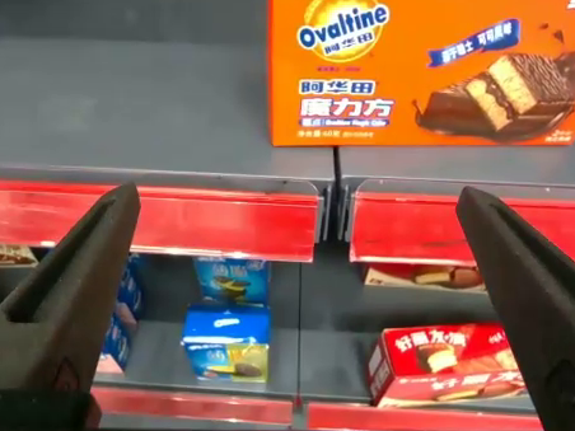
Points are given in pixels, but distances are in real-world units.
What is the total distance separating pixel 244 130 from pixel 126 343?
0.422 metres

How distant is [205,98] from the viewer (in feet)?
0.880

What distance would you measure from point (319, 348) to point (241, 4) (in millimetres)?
438

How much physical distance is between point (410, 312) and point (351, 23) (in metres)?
0.507

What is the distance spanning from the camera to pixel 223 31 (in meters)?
0.320

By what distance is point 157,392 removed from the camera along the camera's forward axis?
53.7cm

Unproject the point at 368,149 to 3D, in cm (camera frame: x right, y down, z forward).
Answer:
(4.6, -3.8, 24.3)

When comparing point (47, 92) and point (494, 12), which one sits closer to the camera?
point (494, 12)

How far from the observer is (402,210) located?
0.736 ft

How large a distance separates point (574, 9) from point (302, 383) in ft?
1.616

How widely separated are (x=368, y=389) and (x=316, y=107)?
0.442m

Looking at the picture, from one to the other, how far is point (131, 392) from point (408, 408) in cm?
35.5

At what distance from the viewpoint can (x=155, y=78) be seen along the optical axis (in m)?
0.281

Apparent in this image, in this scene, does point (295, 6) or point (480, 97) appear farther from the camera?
point (480, 97)

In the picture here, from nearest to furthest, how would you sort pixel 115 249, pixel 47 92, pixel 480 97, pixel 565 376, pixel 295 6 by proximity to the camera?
1. pixel 565 376
2. pixel 115 249
3. pixel 295 6
4. pixel 480 97
5. pixel 47 92

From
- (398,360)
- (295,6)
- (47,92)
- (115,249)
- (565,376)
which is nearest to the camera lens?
(565,376)

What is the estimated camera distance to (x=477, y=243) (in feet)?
0.382

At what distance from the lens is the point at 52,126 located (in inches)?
9.79

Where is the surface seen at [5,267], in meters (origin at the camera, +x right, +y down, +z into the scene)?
(-0.435, 0.080, 0.629)

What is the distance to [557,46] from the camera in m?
0.198

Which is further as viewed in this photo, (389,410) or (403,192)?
(389,410)

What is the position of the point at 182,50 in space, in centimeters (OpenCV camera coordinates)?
(-7.7, -12.1, 30.3)

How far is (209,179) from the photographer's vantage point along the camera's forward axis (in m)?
0.228
